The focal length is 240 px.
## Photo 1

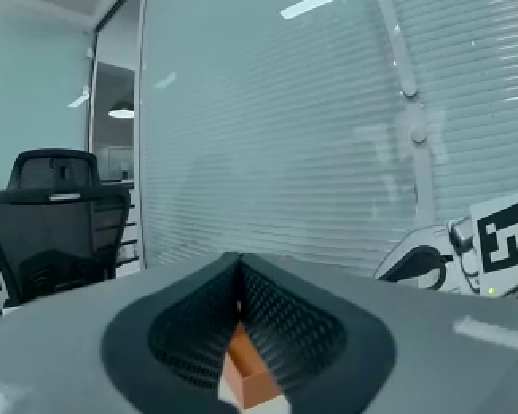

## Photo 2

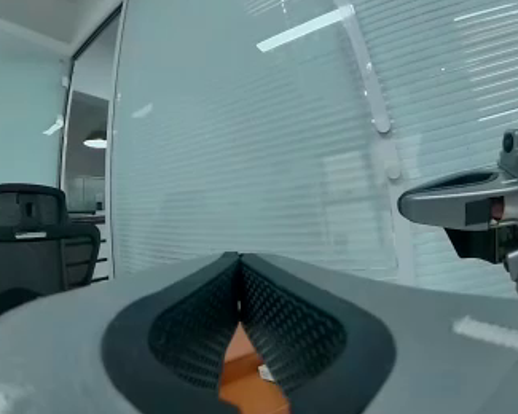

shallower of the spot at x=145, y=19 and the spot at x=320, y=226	The spot at x=320, y=226.
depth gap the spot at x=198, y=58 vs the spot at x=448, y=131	0.29 meters.
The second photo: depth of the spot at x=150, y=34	0.83 meters.
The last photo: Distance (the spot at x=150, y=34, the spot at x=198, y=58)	0.40 meters.
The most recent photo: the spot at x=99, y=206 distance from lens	1.62 meters.
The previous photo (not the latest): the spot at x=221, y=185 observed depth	0.78 meters.
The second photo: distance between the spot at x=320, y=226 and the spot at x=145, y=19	1.19 meters.
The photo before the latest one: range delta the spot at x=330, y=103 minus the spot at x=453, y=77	0.16 meters.
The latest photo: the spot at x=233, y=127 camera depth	0.66 meters.
